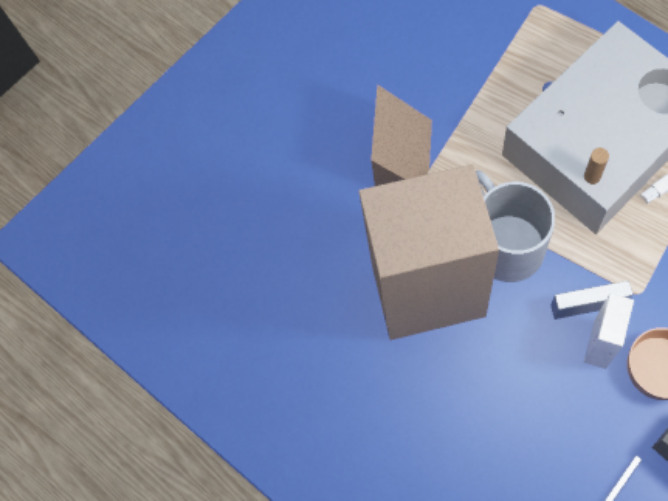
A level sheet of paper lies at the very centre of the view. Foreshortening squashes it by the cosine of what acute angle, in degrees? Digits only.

21

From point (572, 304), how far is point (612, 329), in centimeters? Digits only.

7

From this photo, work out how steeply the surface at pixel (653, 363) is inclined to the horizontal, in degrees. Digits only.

0

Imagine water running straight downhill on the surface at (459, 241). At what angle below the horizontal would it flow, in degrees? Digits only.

0

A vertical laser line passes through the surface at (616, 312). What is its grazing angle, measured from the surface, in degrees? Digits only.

89

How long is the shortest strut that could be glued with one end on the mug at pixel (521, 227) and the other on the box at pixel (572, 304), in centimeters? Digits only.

4

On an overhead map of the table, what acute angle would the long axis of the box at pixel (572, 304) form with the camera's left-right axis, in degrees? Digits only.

9

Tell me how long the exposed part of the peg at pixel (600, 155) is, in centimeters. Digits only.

5

